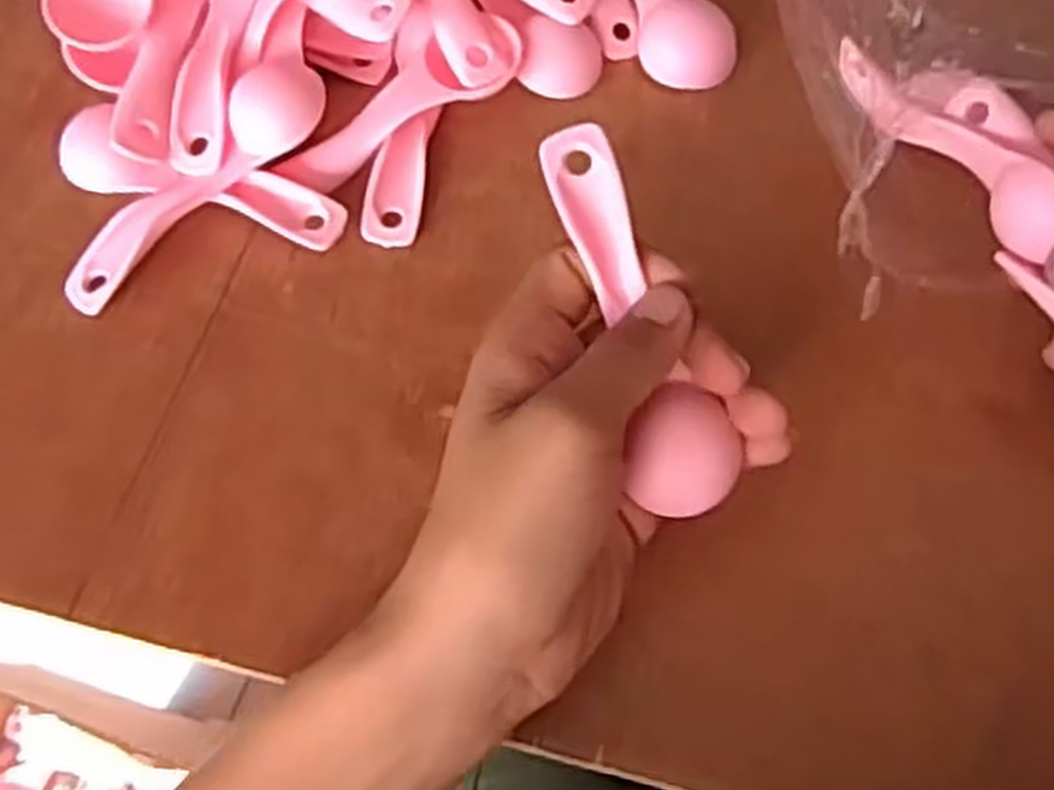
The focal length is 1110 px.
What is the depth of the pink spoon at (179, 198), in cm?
37.7
